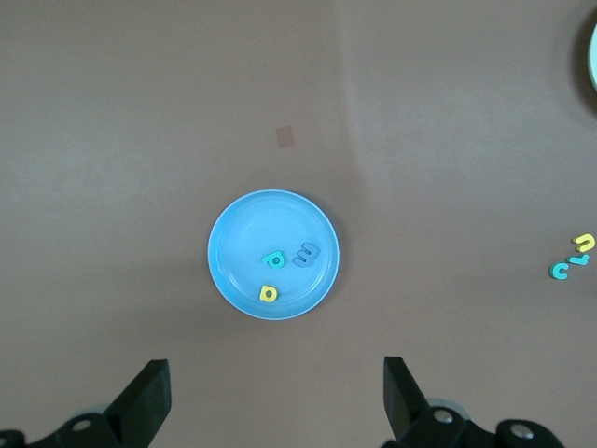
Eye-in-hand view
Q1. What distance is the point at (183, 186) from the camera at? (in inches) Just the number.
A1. 22.1

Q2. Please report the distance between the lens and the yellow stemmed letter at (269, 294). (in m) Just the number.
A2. 0.563

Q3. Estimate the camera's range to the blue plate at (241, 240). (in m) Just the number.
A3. 0.559

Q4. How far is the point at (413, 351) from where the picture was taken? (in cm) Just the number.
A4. 56.6

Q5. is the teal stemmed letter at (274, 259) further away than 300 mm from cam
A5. yes

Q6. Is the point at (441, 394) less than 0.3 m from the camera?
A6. no

